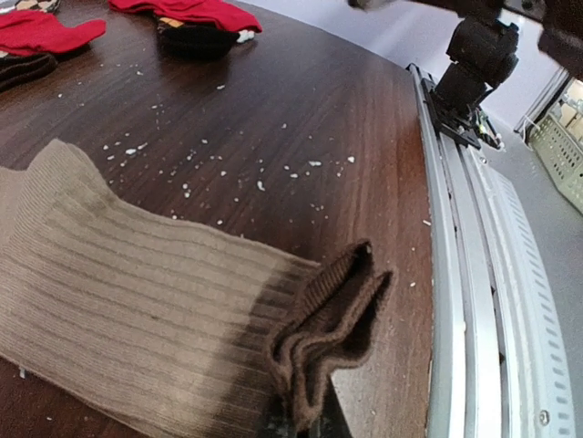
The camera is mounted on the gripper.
1. The point at (513, 310) is how far from the camera? [cm] No need to be exact.
17 centimetres
2. distance from camera to the point at (32, 203)? [cm] No need to be exact.
11 centimetres
3. closer one? the point at (544, 308) / the point at (81, 347)
The point at (81, 347)
4. Along the viewing direction, how far away is the point at (491, 416)? [cm] No need to be exact.
12 centimetres
5. The point at (517, 111) farther than the point at (286, 161) by? [cm] No need to be exact.
34 centimetres
6. I'm wondering how far the point at (286, 161) is from the point at (32, 203). [cm] No need to be exact.
15 centimetres
